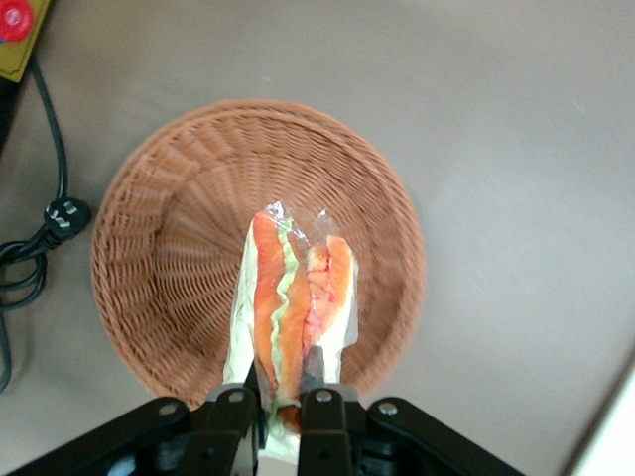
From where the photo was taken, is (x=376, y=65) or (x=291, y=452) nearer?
(x=291, y=452)

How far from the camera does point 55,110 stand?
0.378 meters

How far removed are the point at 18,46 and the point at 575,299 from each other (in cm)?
57.3

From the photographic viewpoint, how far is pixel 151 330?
14.45 inches

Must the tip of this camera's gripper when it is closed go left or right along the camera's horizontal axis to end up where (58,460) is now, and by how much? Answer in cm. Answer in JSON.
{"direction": "left", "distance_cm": 4.9}

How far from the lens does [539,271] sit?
1.245ft

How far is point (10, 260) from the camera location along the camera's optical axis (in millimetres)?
381

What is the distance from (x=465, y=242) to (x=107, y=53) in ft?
1.299

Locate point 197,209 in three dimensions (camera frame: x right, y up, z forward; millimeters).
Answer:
(-118, 32, 370)

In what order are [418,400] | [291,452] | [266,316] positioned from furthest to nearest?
[418,400]
[266,316]
[291,452]

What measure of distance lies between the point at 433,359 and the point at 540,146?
0.234 metres

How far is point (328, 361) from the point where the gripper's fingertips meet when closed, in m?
0.028

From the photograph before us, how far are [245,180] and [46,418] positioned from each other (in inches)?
13.17

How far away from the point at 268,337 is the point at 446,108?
313mm

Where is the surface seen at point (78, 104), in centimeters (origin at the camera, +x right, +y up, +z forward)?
(-23.8, 13.7, 37.7)

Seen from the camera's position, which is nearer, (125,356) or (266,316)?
(266,316)

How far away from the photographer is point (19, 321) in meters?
0.399

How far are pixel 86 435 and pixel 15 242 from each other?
37.7cm

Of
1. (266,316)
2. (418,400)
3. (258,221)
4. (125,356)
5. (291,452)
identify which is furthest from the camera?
(418,400)

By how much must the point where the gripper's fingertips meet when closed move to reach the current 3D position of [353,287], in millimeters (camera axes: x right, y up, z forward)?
(27, 33, 3)

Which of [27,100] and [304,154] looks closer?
[304,154]

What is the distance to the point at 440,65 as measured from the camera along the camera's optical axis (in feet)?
1.195

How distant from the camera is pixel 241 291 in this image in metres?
0.167

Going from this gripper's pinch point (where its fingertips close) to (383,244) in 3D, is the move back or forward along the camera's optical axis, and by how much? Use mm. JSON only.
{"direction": "forward", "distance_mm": 190}

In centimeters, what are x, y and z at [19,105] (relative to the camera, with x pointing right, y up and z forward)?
(-29.7, 13.6, 37.8)

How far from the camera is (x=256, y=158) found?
364mm

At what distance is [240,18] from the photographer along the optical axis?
1.198ft
